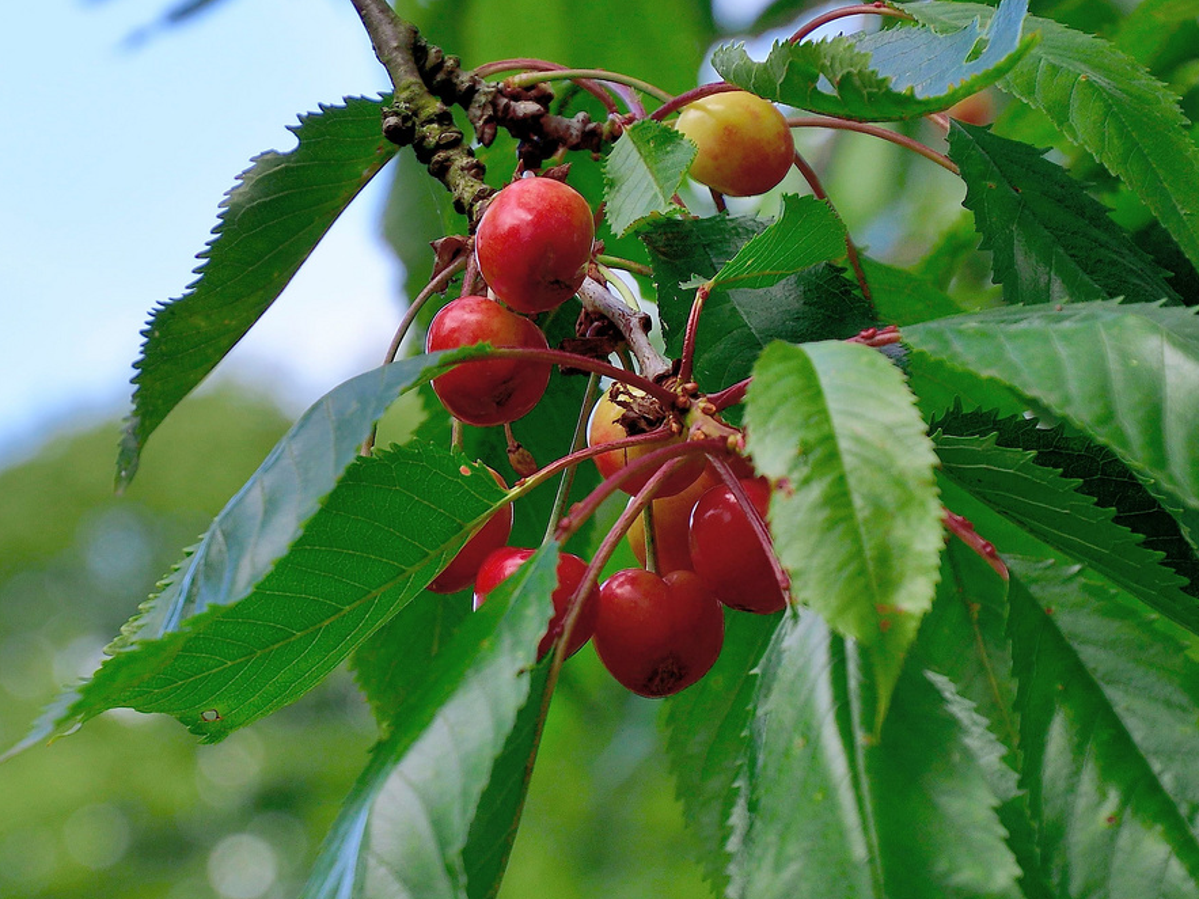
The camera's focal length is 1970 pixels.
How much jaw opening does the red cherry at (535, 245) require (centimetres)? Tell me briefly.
The red cherry at (535, 245): about 1.6 centimeters.

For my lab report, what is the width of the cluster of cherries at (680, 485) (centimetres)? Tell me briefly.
Around 3.3 centimeters across.

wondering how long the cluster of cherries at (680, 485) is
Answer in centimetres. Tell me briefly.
It's 5.8 centimeters long.

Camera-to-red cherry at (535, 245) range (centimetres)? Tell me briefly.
The red cherry at (535, 245) sits about 22.5 centimeters away.

